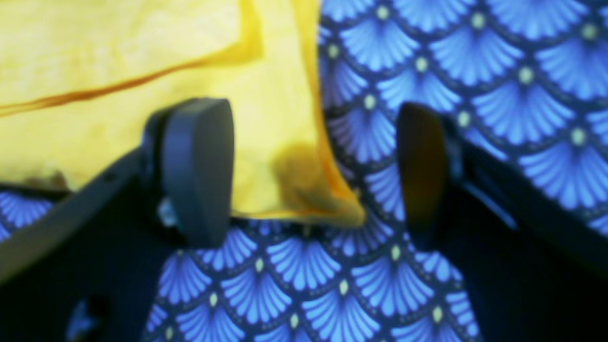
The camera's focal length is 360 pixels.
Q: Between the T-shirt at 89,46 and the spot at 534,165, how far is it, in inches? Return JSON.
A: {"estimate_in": 8.0}
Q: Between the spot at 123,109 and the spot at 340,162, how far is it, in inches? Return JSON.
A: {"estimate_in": 4.0}
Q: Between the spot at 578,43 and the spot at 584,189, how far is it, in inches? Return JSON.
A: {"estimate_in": 2.2}
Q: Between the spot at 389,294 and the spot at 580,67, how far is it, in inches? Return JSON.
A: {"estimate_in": 4.7}
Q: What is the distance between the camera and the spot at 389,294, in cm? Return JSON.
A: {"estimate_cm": 15.6}
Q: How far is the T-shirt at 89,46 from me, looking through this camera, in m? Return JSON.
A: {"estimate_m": 0.170}
